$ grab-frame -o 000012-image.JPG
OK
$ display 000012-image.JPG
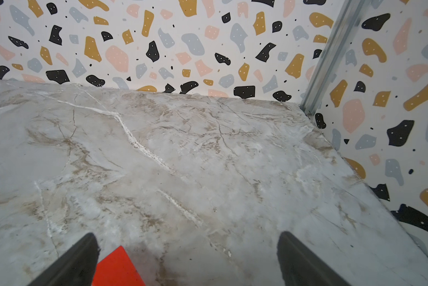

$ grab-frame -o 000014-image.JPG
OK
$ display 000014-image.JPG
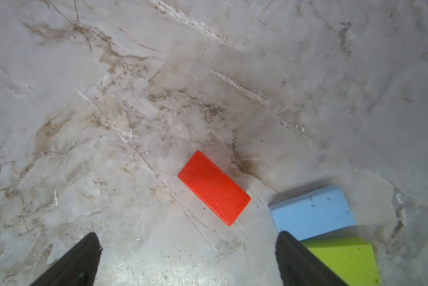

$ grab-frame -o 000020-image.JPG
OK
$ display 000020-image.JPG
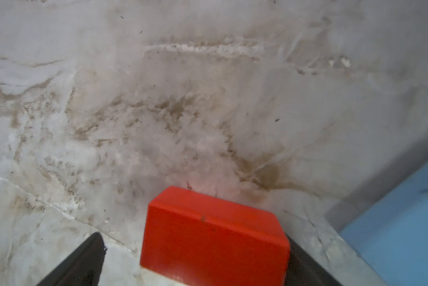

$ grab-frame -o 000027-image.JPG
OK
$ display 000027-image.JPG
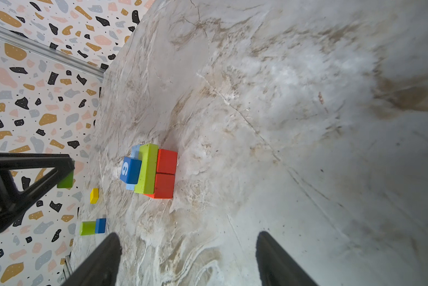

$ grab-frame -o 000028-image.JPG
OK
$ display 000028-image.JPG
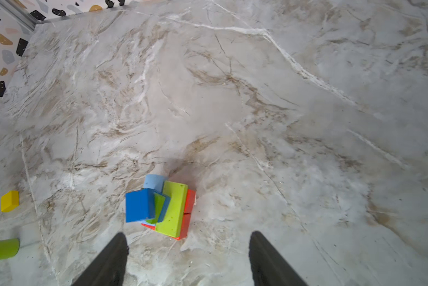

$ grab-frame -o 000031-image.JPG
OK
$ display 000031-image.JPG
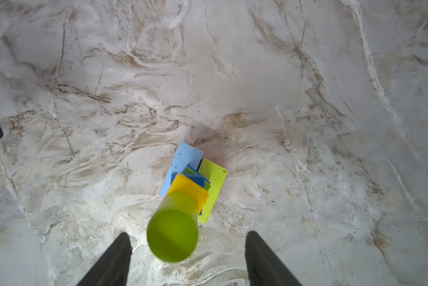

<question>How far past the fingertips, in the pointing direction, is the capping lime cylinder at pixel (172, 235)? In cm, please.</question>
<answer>0.8 cm</answer>
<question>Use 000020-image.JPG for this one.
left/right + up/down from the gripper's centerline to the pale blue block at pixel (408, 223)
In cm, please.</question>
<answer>right 8.7 cm, up 2.6 cm</answer>
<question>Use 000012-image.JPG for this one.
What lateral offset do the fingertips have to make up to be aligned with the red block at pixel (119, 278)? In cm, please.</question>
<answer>left 5.2 cm</answer>
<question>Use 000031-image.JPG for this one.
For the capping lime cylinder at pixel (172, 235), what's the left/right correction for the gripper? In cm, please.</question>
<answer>left 0.8 cm</answer>
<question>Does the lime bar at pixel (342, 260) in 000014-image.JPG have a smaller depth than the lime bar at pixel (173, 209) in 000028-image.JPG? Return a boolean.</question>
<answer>true</answer>
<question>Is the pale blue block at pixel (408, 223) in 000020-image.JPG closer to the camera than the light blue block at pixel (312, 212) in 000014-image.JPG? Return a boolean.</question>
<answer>true</answer>
